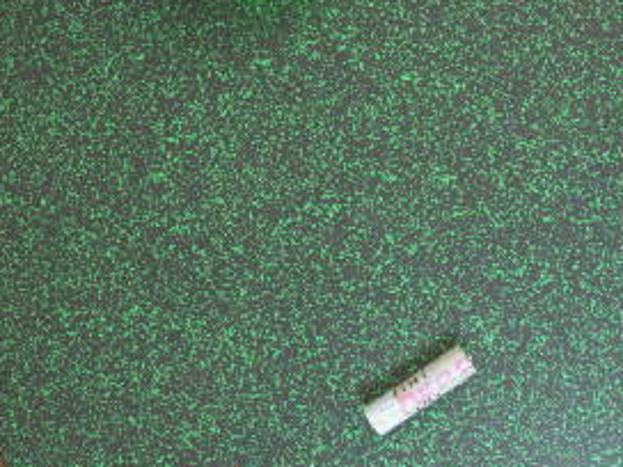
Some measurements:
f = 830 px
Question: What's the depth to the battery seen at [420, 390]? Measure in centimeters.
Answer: Approx. 34.6cm

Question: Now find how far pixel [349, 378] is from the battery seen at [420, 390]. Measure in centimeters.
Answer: Approx. 3.5cm

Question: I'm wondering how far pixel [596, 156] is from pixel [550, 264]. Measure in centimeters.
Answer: Approx. 5.2cm

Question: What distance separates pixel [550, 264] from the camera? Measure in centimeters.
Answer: Approx. 35.1cm

